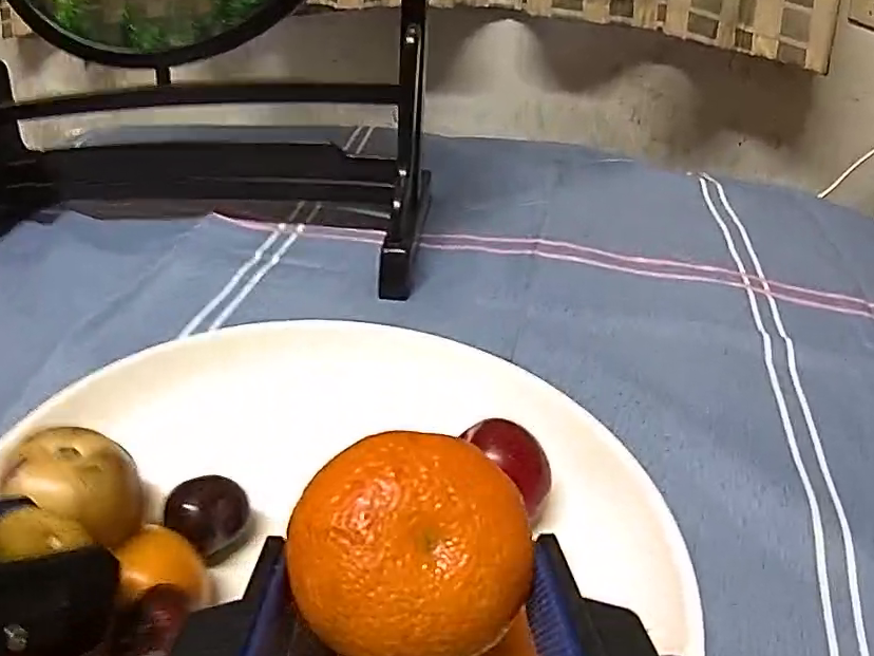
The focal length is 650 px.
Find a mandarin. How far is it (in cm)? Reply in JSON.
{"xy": [410, 559], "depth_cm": 9.9}
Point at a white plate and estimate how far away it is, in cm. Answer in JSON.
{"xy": [257, 401], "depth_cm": 26.6}
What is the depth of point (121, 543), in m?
0.172
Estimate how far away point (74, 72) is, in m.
1.050
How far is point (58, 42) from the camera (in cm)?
35.6
